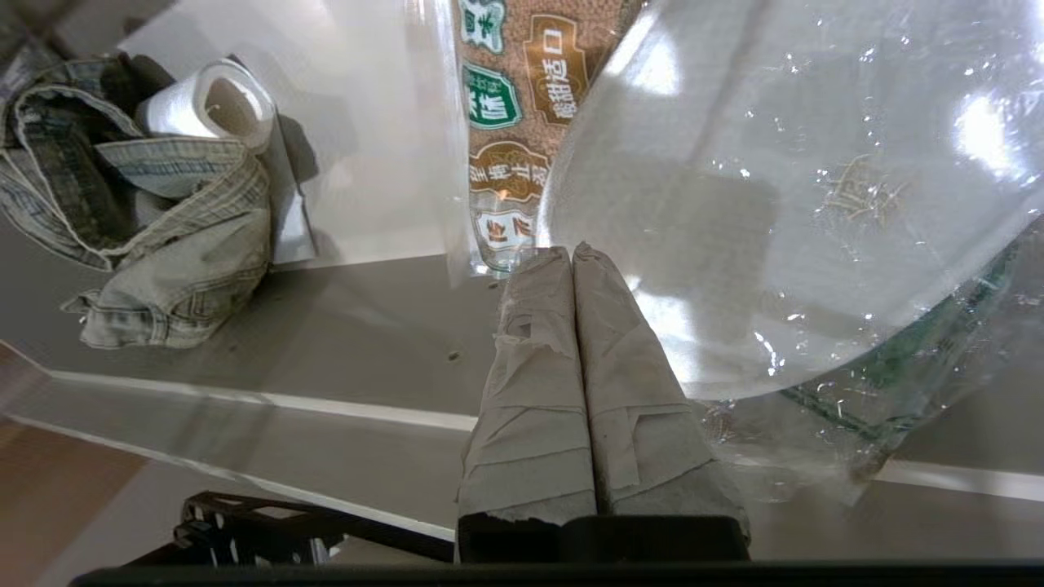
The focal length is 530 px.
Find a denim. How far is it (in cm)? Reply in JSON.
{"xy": [143, 206], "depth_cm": 38.2}
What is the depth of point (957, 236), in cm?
12.9
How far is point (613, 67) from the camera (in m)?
0.153
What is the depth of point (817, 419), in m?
0.201
